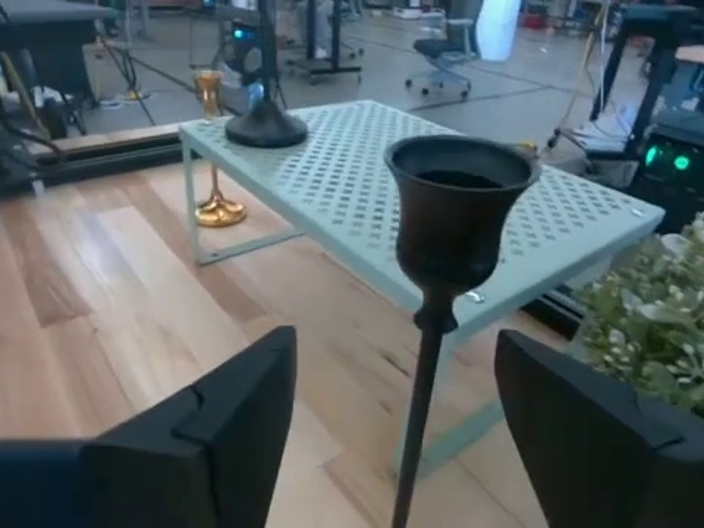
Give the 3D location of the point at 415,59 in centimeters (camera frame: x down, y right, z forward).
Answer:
(-222.6, 69.4, 519.1)

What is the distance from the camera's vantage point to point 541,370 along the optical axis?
0.082 metres

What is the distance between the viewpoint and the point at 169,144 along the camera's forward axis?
2.338 ft

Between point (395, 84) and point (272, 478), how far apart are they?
15.711 ft

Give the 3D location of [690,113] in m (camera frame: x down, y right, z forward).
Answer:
(-0.738, 1.661, 2.327)

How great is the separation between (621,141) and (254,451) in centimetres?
358.0

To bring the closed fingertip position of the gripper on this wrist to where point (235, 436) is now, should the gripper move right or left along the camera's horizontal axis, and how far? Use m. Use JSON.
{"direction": "left", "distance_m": 0.027}

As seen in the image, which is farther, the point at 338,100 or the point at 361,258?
the point at 338,100

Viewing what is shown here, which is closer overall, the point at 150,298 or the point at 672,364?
the point at 672,364

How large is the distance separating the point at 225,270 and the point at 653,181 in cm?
251.7

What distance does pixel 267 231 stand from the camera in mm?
538

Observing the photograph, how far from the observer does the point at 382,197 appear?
12.24 inches

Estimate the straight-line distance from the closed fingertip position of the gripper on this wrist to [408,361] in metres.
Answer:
0.277

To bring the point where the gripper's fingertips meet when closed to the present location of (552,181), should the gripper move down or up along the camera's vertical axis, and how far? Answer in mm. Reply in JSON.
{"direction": "up", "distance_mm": 81}

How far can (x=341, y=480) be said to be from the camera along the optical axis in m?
0.268

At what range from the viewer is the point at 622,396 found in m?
0.070

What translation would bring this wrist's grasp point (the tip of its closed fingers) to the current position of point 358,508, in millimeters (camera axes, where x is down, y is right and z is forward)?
(113, -7, 147)

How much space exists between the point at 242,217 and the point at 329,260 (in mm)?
130

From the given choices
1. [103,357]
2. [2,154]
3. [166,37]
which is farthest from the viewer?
[166,37]

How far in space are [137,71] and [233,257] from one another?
14.955 feet

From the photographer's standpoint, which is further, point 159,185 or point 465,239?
point 159,185

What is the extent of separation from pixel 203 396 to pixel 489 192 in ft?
0.207

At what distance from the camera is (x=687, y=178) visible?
222.3 centimetres

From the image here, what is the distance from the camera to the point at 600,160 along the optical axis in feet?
10.106

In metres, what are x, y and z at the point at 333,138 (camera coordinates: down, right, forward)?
(-0.106, -0.016, 0.404)

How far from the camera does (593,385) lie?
7.3 cm

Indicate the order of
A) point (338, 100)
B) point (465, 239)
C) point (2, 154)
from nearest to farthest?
point (465, 239) < point (2, 154) < point (338, 100)
